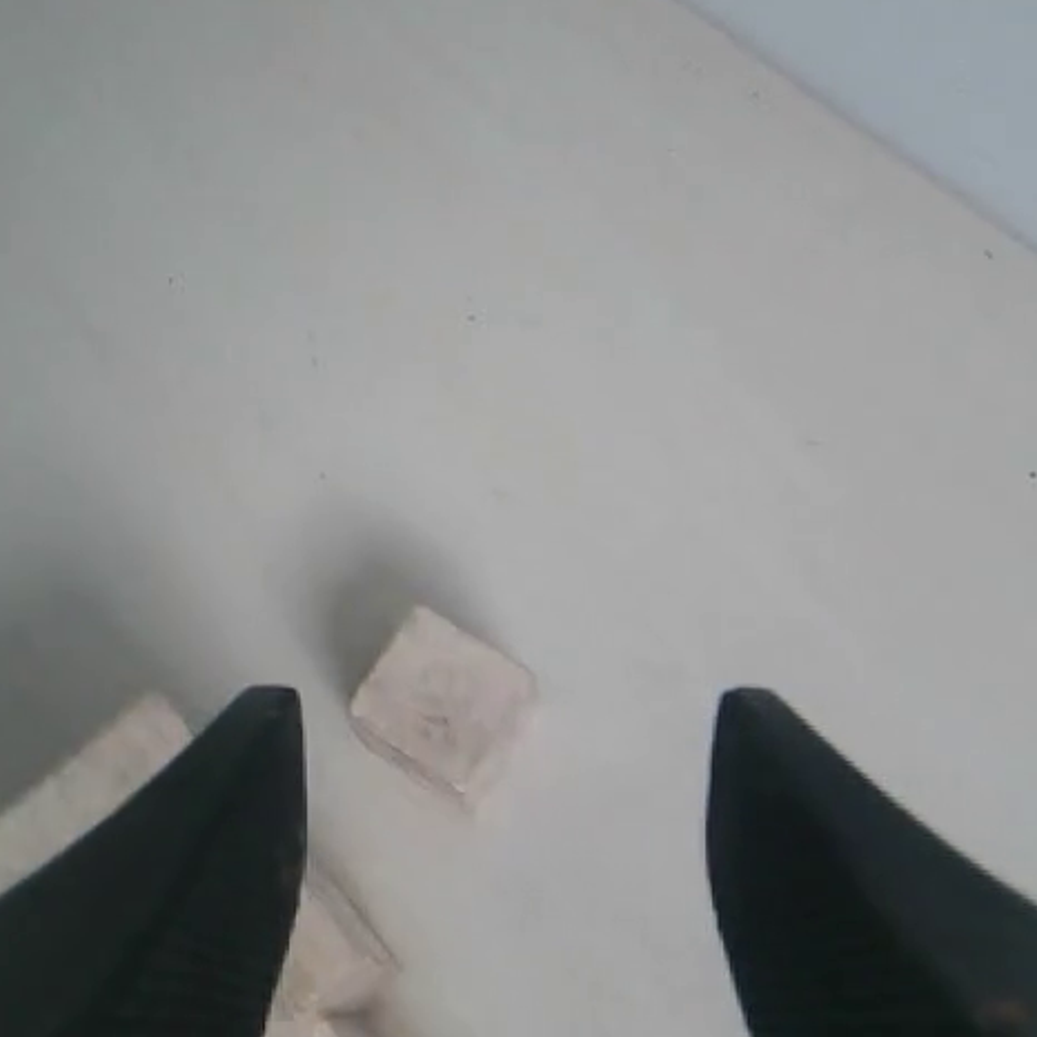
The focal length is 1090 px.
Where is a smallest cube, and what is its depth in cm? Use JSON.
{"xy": [441, 706], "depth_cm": 30.4}
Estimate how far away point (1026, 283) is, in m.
0.400
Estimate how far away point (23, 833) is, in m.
0.252
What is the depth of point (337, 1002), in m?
0.262
